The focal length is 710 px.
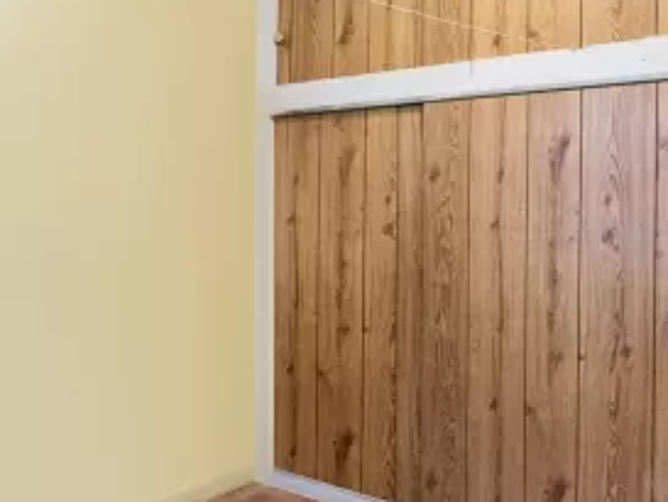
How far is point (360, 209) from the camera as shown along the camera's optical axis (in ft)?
9.08

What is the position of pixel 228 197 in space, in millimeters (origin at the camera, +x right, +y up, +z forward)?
(-425, 229, 2949)

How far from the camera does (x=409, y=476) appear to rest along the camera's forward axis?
8.72ft

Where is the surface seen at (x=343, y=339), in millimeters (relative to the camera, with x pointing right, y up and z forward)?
(48, -345, 2846)

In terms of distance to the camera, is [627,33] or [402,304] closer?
[627,33]

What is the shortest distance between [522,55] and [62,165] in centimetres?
157

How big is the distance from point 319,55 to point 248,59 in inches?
13.3

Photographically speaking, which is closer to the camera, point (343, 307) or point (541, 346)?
point (541, 346)

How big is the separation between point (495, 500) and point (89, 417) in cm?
142

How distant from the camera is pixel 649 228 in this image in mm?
2082

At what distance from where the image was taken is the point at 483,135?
241 cm

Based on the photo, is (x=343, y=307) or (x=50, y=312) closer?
(x=50, y=312)

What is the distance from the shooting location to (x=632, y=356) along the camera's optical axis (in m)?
2.13

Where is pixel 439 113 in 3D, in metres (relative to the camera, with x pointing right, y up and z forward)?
(0.39, 0.50, 2.52)

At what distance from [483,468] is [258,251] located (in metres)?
1.29

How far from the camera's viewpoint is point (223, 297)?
2.95 m

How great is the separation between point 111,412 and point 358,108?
144 centimetres

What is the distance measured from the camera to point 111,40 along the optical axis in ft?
8.21

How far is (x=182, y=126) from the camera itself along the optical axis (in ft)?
9.02

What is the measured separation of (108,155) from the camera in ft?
8.25

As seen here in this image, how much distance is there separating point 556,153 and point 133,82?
151 cm
